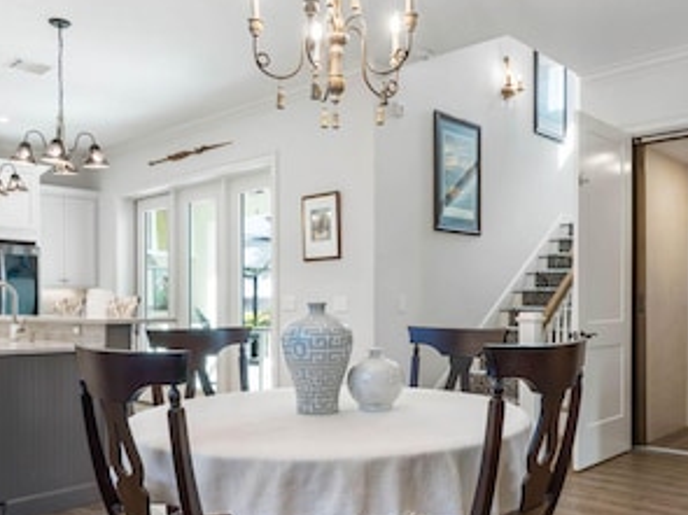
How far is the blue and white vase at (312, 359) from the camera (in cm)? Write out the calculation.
Edges: (317, 302), (317, 415)
Physical size ≈ 34.1 cm
Size in pixels = 415 − 302 = 113 px
Focal length ≈ 700 px
Distance = focal length × physical size / size in pixels = 700 × 34.1 / 113 = 211.2 cm
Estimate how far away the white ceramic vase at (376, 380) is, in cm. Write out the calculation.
Edges: (392, 359), (358, 407)
Physical size ≈ 18.4 cm
Size in pixels = √((392 − 358)² + (407 − 359)²) = 59 px
Distance = focal length × physical size / size in pixels = 700 × 18.4 / 59 = 218.3 cm
